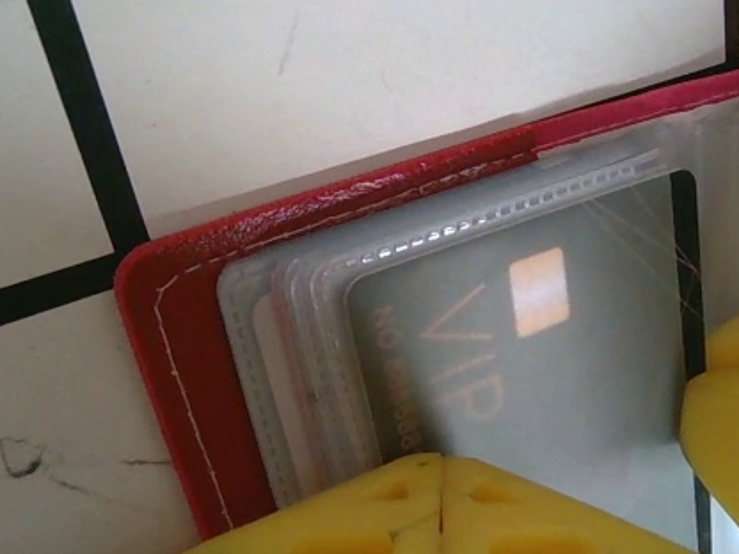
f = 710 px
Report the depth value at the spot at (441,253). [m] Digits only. 0.088
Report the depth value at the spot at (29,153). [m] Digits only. 0.074
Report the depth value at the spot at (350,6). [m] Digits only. 0.083
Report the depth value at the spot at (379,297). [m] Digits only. 0.086
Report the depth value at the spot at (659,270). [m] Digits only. 0.102
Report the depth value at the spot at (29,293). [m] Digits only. 0.078
